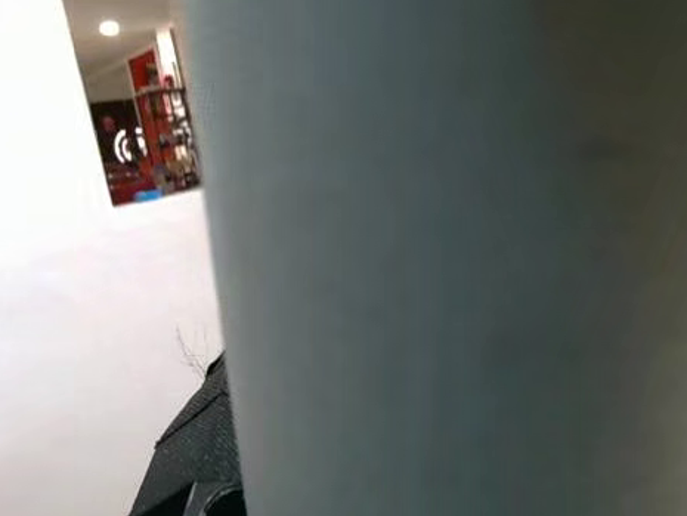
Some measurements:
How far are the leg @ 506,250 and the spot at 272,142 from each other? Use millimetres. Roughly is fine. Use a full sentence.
A string stretched from the leg @ 506,250 to the spot at 272,142 would measure 20 mm.
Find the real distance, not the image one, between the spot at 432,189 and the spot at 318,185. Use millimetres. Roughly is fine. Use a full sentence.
The straight-line distance between the spot at 432,189 and the spot at 318,185 is 9 mm.
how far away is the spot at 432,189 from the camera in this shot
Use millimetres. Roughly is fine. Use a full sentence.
From the viewpoint of this photo, the spot at 432,189 is 42 mm away.
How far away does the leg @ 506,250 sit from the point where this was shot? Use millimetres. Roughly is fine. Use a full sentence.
The camera's distance to the leg @ 506,250 comes out to 42 mm.
